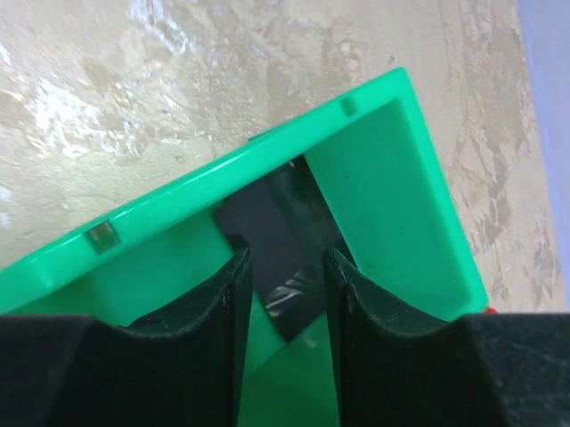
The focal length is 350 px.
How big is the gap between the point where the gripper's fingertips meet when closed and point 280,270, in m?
0.047

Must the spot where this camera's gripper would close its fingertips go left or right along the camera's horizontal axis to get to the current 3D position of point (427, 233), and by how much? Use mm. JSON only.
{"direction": "right", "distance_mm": 64}

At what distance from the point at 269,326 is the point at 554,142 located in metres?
0.345

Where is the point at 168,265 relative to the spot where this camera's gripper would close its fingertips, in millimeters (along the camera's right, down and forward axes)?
(-57, 7, 17)

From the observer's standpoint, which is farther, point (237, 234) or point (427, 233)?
point (237, 234)

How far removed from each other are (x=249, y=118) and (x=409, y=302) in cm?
13.2

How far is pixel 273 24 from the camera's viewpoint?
0.197m

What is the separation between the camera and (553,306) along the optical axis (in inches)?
14.16

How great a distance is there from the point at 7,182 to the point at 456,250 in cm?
19.0

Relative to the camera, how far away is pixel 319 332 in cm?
20.1

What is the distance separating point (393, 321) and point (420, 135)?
0.307 ft

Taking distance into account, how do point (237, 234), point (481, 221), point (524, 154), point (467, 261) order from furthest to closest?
point (524, 154)
point (481, 221)
point (237, 234)
point (467, 261)

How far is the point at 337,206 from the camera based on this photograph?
0.662 ft

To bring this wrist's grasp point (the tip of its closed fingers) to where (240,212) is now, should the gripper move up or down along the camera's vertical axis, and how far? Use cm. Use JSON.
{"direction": "up", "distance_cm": 1.9}

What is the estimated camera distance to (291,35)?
0.665 feet

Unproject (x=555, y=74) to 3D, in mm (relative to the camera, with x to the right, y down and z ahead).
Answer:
(250, -136, 327)

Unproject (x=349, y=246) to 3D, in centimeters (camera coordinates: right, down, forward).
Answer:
(3.6, 1.7, 21.4)

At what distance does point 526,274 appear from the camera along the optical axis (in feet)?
1.093

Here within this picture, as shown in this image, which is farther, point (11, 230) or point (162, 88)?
point (162, 88)

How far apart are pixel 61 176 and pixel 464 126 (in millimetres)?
283

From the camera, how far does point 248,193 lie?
18.4 cm

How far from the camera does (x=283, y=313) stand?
19.6 centimetres

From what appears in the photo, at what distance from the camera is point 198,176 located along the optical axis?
0.314ft

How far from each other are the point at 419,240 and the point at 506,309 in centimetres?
21.5

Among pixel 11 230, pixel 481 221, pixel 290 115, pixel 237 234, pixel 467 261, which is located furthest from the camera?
pixel 481 221

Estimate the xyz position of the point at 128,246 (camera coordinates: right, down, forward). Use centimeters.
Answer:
(-4.1, 0.7, 8.8)
